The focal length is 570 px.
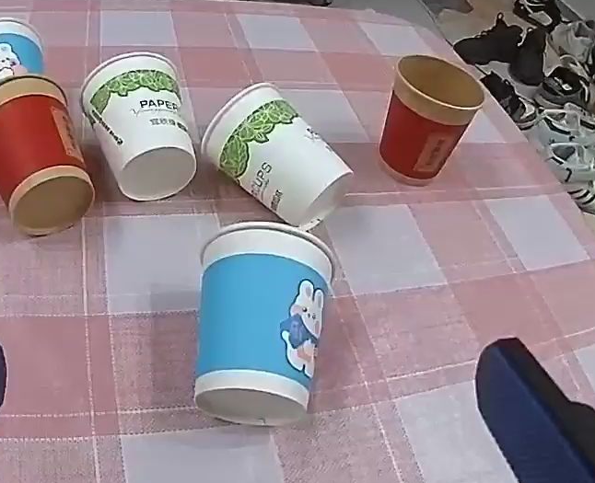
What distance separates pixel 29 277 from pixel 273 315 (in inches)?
6.74

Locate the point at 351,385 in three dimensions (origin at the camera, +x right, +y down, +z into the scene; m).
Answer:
(0.036, 0.093, 0.357)

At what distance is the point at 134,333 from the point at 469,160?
0.39m

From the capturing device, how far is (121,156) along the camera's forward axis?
38.6 cm

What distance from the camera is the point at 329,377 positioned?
0.36m

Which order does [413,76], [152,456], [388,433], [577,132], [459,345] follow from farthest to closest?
[577,132] → [413,76] → [459,345] → [388,433] → [152,456]

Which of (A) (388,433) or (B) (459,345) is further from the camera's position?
(B) (459,345)

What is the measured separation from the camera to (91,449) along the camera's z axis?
0.28 metres

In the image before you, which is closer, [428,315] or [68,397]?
[68,397]

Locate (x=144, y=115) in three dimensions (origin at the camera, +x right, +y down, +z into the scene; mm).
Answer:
(-112, -92, 398)

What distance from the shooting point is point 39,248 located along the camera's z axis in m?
0.37

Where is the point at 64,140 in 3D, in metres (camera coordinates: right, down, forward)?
(-0.163, -0.070, 0.370)

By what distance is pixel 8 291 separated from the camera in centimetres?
33.7

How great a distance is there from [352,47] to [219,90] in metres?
0.23

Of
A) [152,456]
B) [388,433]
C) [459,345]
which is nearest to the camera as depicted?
[152,456]

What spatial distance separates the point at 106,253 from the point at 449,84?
33.1cm

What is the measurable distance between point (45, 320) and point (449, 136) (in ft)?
1.15

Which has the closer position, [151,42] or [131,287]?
[131,287]

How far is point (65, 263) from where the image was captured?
36.4 centimetres

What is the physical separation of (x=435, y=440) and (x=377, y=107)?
37.9 centimetres

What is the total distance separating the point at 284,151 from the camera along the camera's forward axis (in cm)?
40.6

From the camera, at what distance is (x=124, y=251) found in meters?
0.39

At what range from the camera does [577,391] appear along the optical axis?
0.39m
